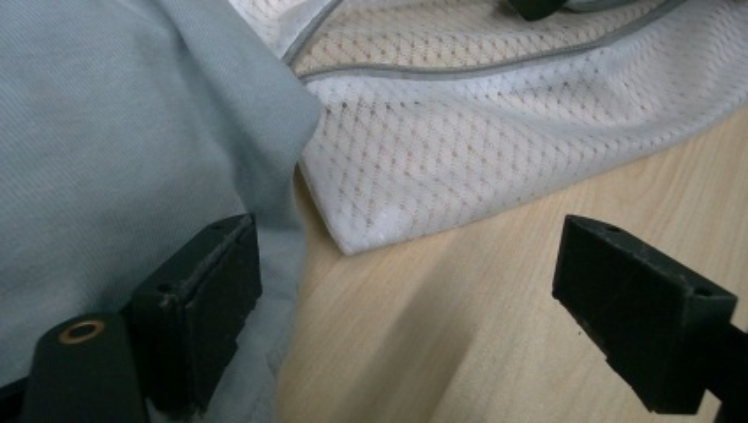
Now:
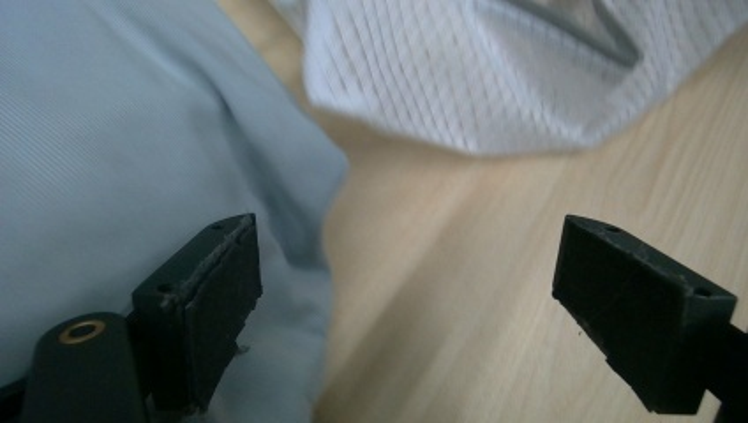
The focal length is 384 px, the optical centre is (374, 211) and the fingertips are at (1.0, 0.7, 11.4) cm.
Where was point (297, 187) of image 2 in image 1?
[264, 135]
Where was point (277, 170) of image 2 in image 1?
[242, 114]
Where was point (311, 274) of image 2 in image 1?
[280, 235]
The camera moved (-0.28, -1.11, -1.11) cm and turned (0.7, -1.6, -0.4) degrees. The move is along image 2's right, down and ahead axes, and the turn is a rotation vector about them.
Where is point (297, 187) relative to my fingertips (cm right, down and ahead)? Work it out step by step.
Match in image 1: (264, 135)
Lens distortion: small
With the camera's turn undone = (264, 135) rotated by (-0.7, 1.6, 0.4) degrees = (276, 140)
Disparity in y = 140 - 187 = -47 px
Pixels from centre = 140 - 211 = -71 px
Depth = (focal length · move down - pixels from centre · move ahead) / disparity = (384 · (-1.11) - (-71) · (-1.11)) / (-47) = (-426.24 - 78.81) / (-47) = -505.05 / (-47) = 10.7 cm
Right of the camera = (x - centre x) · depth / focal length = (297 - 374) · 10.7 / 384 = -2.1 cm
Down from the camera = (y - centre y) · depth / focal length = (187 - 211) · 10.7 / 384 = -0.7 cm
Offset = (right, down, depth) - fingertips = (-2.1, -0.7, 10.7) - (1.0, 0.7, 11.4) = (-3.1, -1.4, -0.7) cm
Would the fingertips close on that exact spot? maybe
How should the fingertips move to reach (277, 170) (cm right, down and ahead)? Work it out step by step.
Match in image 1: (242, 114)
Lens distortion: small
With the camera's turn undone = (242, 114) rotated by (-0.7, 1.6, 0.4) degrees = (255, 119)
Disparity in y = 119 - 170 = -51 px
Pixels from centre = 119 - 211 = -92 px
Depth = (focal length · move down - pixels from centre · move ahead) / disparity = (384 · (-1.11) - (-92) · (-1.11)) / (-51) = (-426.24 - 102.12) / (-51) = -528.36 / (-51) = 10.4 cm
Right of the camera = (x - centre x) · depth / focal length = (277 - 374) · 10.4 / 384 = -2.6 cm
Down from the camera = (y - centre y) · depth / focal length = (170 - 211) · 10.4 / 384 = -1.1 cm
Offset = (right, down, depth) - fingertips = (-2.6, -1.1, 10.4) - (1.0, 0.7, 11.4) = (-3.6, -1.8, -1.0) cm
Would the fingertips close on that exact spot? no
